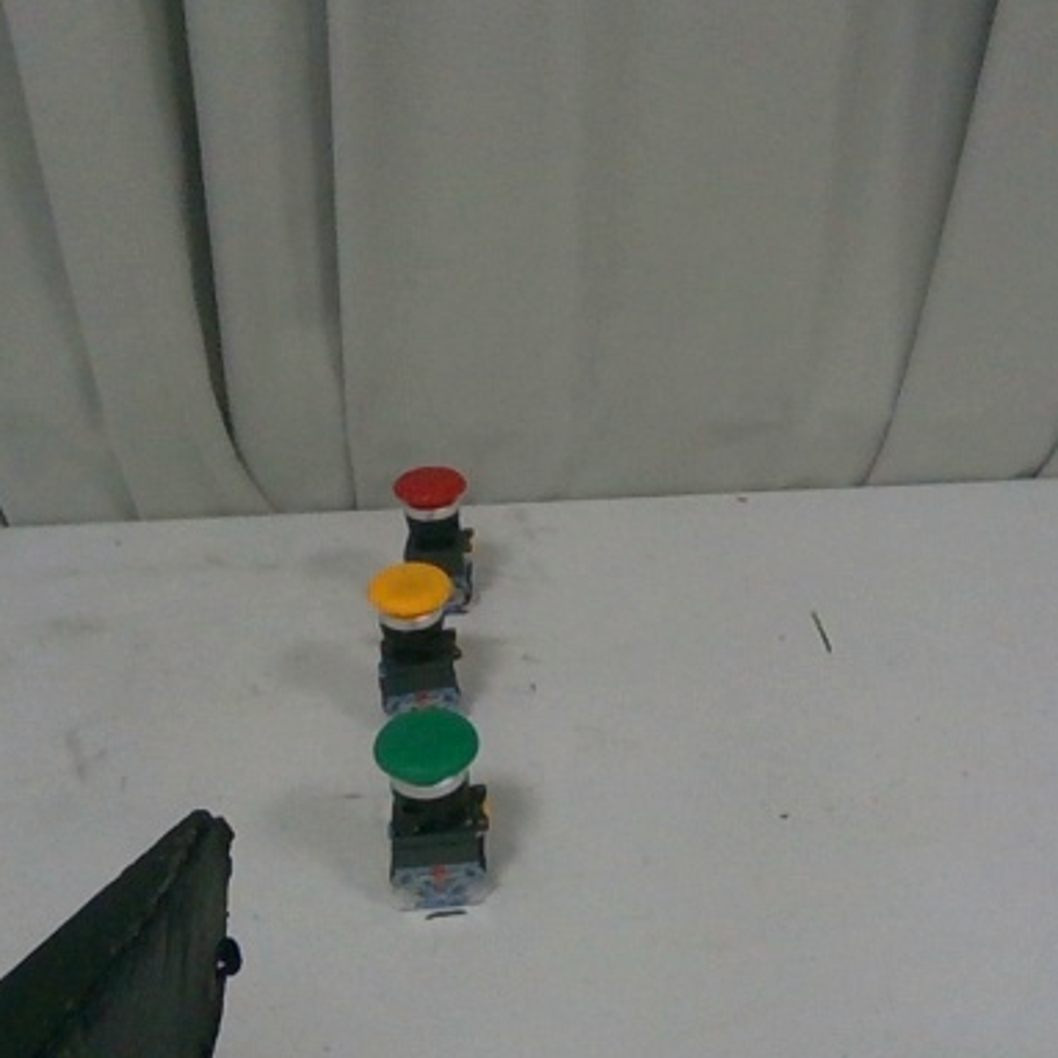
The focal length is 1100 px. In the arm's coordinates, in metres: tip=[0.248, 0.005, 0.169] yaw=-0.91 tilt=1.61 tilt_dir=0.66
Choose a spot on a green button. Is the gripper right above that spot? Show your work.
Green button: at (424, 747)
Where the gripper would land: below the picture
Error right in the picture ≈ -0.059 m
Error up in the picture ≈ 0.246 m
Picture right, in the arm's axes = (cos(yaw), sin(yaw)) = (cos(-0.91), sin(-0.91)) = (0.614, -0.790)
Picture up, in the arm's axes = (-sin(yaw), cos(yaw)) = (0.790, 0.614)
Move = error right × picture right + error up × picture up = -0.059 × (0.614, -0.790) + 0.246 × (0.790, 0.614) = (0.158, 0.198) m
Goal = tip + move = (0.248, 0.005) + (0.158, 0.198) = (0.406, 0.203) m
Distance to move = √(0.158² + 0.198²) = 0.253 m
Lined up (within 0.02 m)? 0.253 ≥ 0.02, so no
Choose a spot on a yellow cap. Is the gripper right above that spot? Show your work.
Yellow cap: at (412, 589)
Where the gripper would land: below the picture
Error right in the picture ≈ -0.074 m
Error up in the picture ≈ 0.350 m
Picture right, in the arm's axes = (cos(yaw), sin(yaw)) = (cos(-0.91), sin(-0.91)) = (0.614, -0.790)
Picture up, in the arm's axes = (-sin(yaw), cos(yaw)) = (0.790, 0.614)
Move = error right × picture right + error up × picture up = -0.074 × (0.614, -0.790) + 0.350 × (0.790, 0.614) = (0.231, 0.273) m
Goal = tip + move = (0.248, 0.005) + (0.231, 0.273) = (0.479, 0.278) m
Distance to move = √(0.231² + 0.273²) = 0.358 m
Lined up (within 0.02 m)? 0.358 ≥ 0.02, so no
